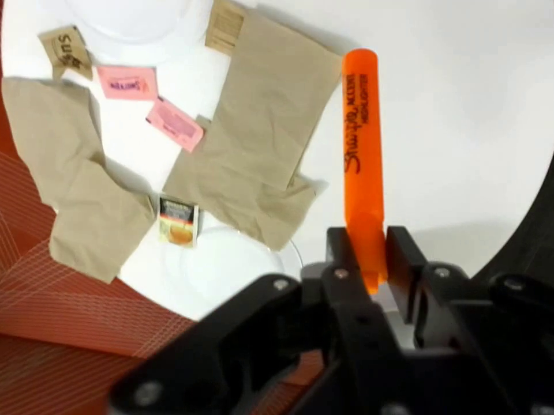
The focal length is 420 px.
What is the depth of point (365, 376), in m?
0.08
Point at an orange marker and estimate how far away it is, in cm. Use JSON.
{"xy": [363, 165], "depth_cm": 17.5}
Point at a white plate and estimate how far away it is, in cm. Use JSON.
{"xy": [202, 274], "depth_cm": 56.9}
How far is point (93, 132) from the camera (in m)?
0.48
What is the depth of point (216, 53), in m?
0.43
